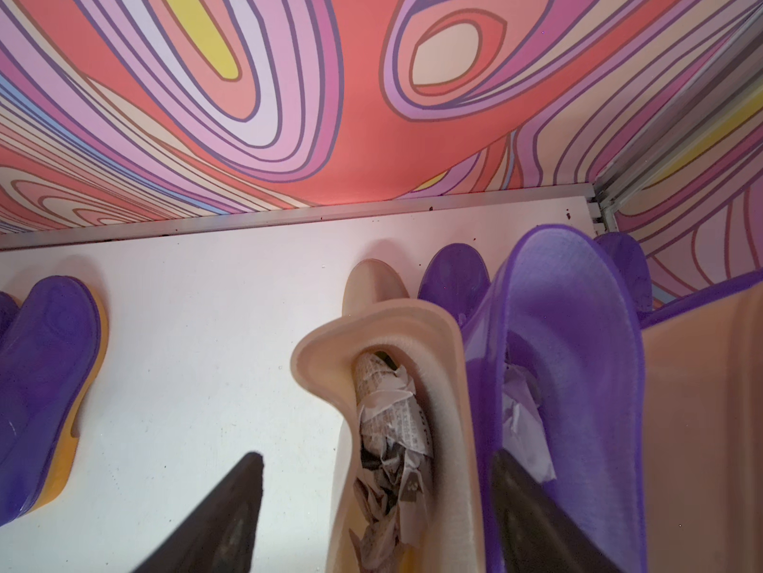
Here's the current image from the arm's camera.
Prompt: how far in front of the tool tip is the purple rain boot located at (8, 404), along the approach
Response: 16.4 cm

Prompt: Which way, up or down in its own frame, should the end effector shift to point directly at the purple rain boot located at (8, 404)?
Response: down

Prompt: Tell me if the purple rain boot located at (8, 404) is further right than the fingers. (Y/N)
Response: N

